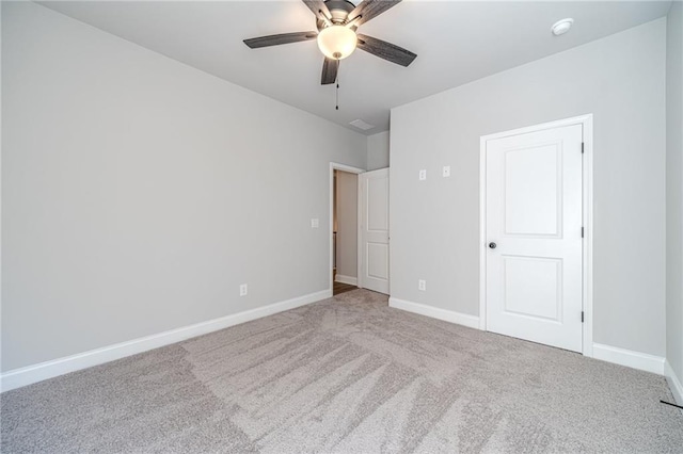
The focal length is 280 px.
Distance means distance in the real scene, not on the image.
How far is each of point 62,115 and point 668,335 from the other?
15.4 feet

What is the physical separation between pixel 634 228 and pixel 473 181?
4.18 feet

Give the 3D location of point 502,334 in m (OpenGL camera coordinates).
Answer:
(1.60, -1.07, -2.76)

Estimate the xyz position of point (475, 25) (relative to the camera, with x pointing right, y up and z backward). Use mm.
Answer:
(1022, 1543, -2111)

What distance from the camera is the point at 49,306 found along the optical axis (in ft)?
6.54

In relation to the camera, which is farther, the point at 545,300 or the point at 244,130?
the point at 244,130

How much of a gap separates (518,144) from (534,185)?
0.43 m

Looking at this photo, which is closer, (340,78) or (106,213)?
(106,213)

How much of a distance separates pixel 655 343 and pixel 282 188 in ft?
12.1

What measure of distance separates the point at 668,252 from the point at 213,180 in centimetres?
383

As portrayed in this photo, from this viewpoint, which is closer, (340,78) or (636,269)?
(636,269)

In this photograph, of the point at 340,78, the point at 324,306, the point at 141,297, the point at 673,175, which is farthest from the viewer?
the point at 324,306

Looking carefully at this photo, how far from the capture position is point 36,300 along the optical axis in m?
1.94

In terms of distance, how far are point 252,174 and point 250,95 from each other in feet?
2.96

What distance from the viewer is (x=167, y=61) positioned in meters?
2.55

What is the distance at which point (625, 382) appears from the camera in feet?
6.38

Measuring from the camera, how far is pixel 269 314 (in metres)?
3.33

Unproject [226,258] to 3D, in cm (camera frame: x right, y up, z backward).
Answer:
(-124, -34, -300)

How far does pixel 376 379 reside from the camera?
1.96 metres

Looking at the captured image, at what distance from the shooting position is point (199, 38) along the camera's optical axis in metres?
2.29

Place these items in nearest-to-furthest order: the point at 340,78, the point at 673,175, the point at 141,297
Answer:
the point at 673,175, the point at 141,297, the point at 340,78

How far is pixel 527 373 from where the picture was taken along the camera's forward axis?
2.06 meters

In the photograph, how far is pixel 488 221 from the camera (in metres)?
2.85
